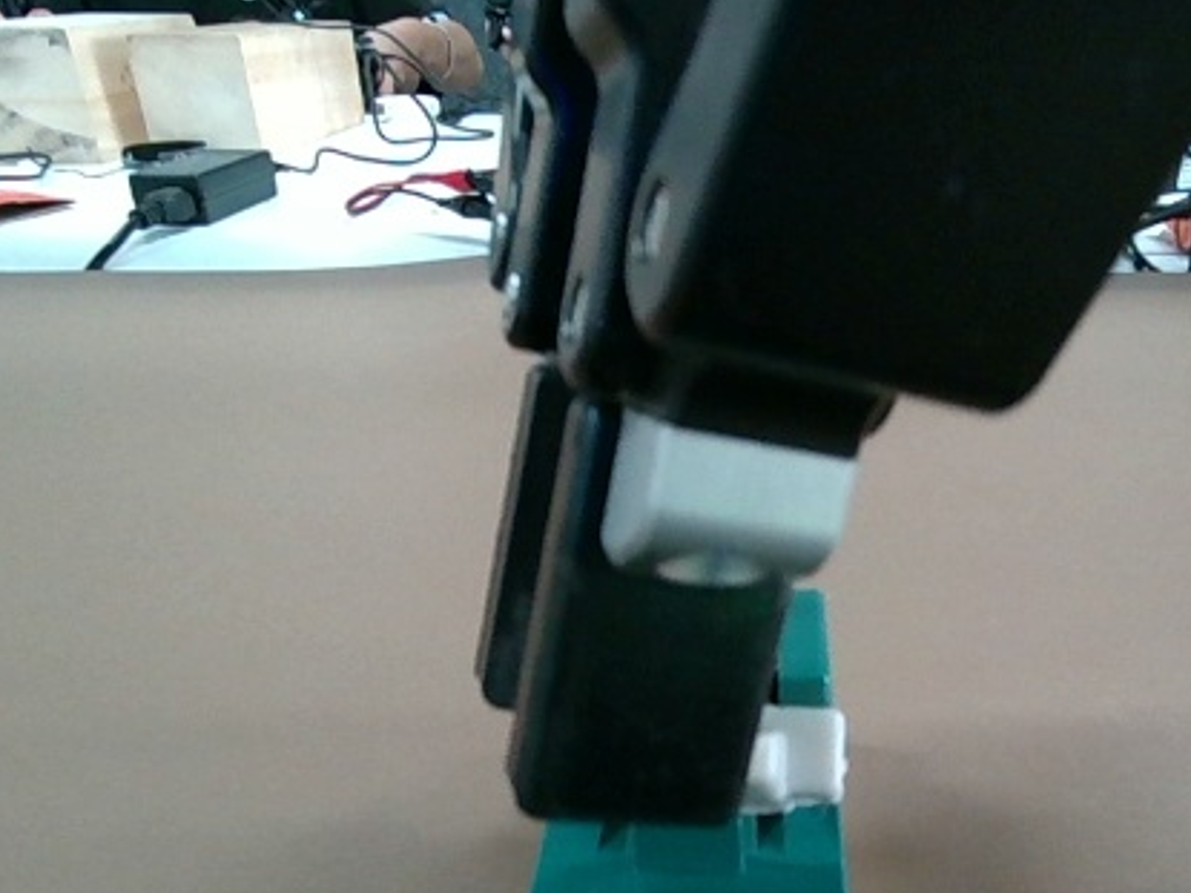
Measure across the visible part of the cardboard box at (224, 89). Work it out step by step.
Real size ≈ 19.8 cm
Endpoints: (139, 89), (360, 89)
Size in pixels = 360 − 139 = 221 px
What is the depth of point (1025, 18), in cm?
7.3
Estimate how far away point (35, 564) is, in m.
0.294
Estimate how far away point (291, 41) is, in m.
0.932
